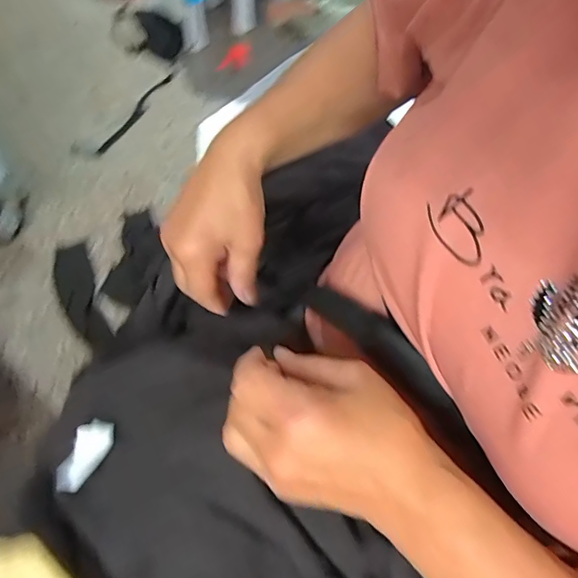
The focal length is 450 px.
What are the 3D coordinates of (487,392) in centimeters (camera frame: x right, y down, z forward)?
(9.4, 4.9, 21.2)

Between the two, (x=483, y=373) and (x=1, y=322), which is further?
(x=1, y=322)

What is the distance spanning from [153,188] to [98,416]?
1051 millimetres

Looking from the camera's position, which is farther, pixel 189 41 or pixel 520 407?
pixel 189 41

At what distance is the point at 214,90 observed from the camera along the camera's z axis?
1.510 metres

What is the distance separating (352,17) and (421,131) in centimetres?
16.3

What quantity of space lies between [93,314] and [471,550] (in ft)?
3.505

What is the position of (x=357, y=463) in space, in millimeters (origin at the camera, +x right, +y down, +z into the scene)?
(31, 79, 204)

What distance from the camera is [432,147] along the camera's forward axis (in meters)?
0.218

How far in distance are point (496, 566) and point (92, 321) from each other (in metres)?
1.069

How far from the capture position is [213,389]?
341 millimetres

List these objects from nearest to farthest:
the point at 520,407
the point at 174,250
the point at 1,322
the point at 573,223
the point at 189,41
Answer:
the point at 573,223, the point at 520,407, the point at 174,250, the point at 1,322, the point at 189,41

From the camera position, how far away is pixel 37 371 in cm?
101.2

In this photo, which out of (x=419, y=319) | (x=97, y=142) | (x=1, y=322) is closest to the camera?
(x=419, y=319)

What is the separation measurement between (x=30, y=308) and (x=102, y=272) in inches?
8.18

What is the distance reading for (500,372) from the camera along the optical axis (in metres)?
0.205

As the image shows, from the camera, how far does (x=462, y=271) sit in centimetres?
21.1

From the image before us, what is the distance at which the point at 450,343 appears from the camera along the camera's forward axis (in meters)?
0.224

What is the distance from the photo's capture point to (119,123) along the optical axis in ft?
4.681

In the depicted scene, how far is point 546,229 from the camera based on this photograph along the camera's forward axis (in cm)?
18.2

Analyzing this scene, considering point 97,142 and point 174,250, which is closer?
point 174,250

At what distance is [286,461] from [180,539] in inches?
5.40

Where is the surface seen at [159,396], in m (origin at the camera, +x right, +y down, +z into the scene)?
(-0.100, 0.083, 0.347)
